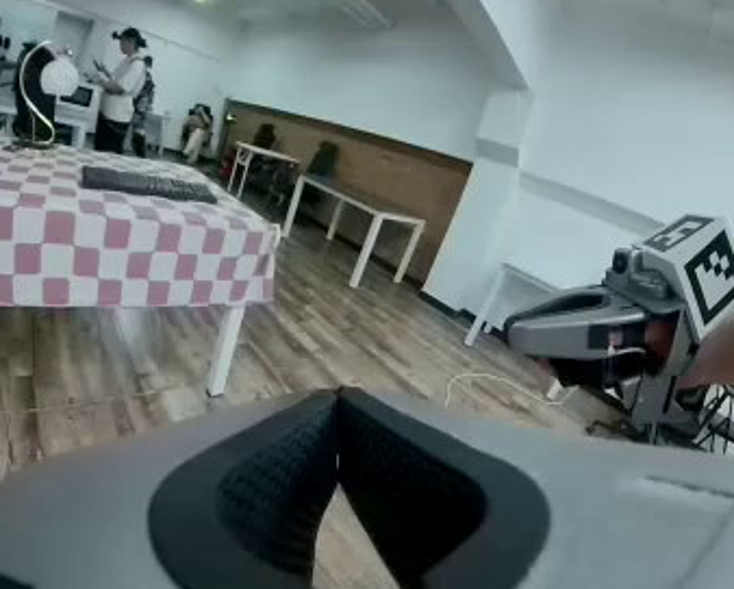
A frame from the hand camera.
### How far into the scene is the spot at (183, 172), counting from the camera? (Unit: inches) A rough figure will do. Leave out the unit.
53

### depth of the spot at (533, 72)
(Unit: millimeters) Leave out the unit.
2340

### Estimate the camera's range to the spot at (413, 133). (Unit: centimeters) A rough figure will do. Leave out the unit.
349

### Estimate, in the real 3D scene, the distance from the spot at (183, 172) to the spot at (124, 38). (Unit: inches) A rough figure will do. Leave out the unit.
97

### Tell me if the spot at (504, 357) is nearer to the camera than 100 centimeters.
nope

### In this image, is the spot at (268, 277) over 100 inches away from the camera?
nope

